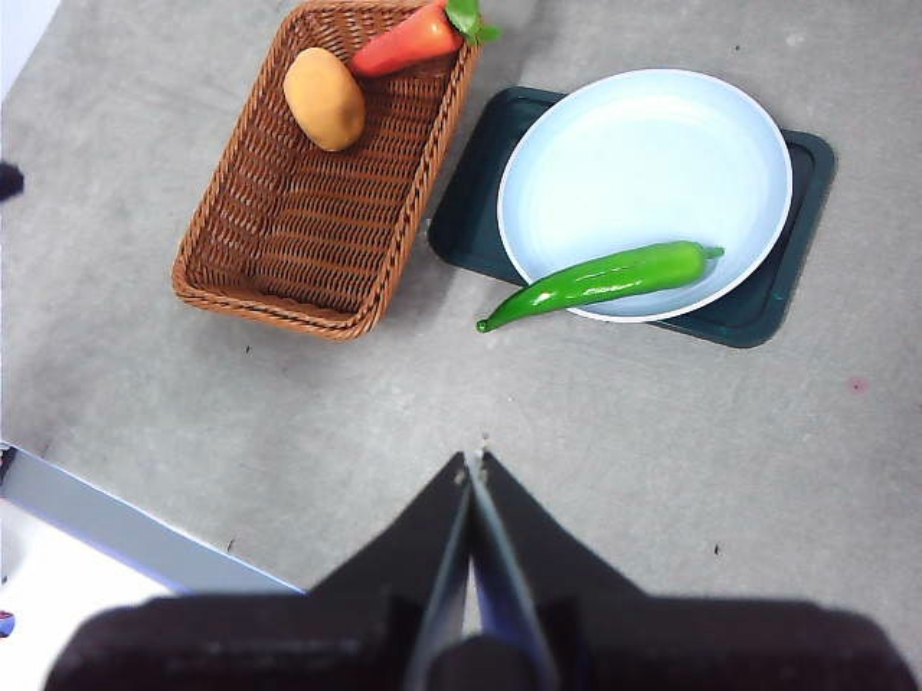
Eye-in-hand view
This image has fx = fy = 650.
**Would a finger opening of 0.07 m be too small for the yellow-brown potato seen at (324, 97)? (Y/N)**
N

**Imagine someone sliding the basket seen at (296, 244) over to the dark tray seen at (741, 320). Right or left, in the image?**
right

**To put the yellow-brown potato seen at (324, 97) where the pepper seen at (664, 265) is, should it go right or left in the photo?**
right

